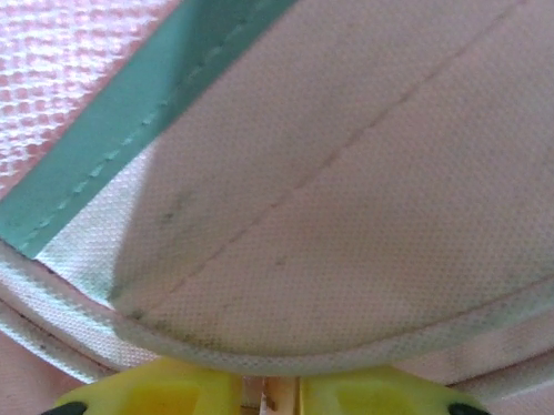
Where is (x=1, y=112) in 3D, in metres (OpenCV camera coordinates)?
(-0.044, -0.015, 0.068)

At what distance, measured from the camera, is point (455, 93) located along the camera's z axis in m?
0.065

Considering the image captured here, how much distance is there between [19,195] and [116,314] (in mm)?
27

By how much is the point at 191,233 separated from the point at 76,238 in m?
0.021

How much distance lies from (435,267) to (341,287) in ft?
0.051

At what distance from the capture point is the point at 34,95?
0.068 metres

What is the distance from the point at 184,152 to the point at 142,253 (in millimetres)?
19

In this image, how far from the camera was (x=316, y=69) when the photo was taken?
0.065 m

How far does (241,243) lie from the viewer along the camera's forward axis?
0.239 feet

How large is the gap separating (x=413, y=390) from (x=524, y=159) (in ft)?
0.131

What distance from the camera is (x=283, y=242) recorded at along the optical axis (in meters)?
0.072

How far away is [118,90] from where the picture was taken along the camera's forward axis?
0.221ft

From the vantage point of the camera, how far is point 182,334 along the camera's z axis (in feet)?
0.249

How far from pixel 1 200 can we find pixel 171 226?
0.101 ft

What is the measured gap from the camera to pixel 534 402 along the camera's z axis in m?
0.091

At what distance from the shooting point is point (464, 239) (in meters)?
0.070

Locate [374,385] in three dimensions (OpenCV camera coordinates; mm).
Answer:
(16, 29, 72)

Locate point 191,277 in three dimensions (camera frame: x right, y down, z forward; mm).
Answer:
(-15, 12, 74)
